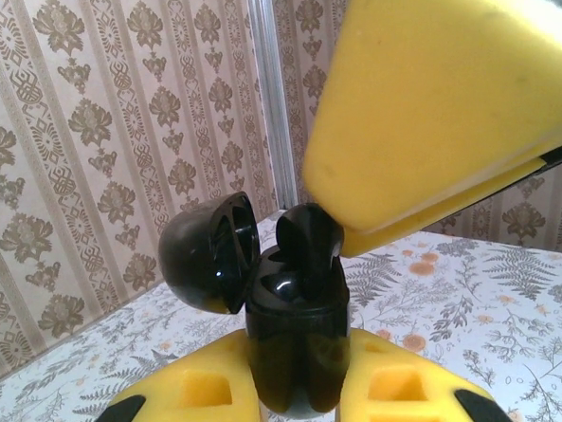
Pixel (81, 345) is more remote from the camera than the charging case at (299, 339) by 472 mm.
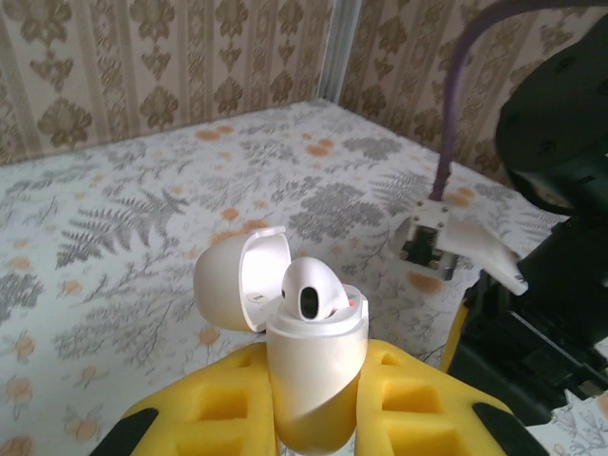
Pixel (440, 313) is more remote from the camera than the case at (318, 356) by 314 mm.
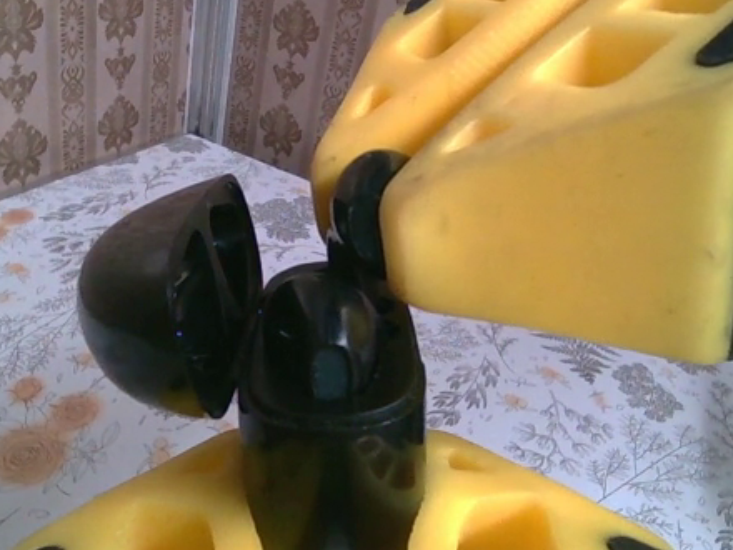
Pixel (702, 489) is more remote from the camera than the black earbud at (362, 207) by 414 mm.
